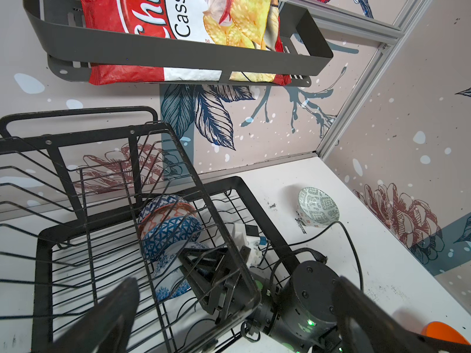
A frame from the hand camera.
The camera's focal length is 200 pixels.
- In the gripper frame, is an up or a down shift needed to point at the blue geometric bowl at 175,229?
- down
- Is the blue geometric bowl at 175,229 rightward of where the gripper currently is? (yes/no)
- no
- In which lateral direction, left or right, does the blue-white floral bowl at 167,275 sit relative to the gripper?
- left
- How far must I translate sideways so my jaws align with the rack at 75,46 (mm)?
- left by 148 millimetres
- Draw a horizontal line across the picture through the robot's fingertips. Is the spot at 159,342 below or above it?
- below
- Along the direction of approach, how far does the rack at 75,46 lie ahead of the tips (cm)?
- 15.8 centimetres
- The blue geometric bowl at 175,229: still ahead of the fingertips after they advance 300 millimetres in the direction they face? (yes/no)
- no
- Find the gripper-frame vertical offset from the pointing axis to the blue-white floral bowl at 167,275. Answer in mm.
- down by 181 millimetres
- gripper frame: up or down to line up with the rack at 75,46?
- up
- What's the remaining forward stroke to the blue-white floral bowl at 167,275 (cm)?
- 14.6 centimetres
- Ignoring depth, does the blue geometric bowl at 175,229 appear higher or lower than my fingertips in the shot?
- higher
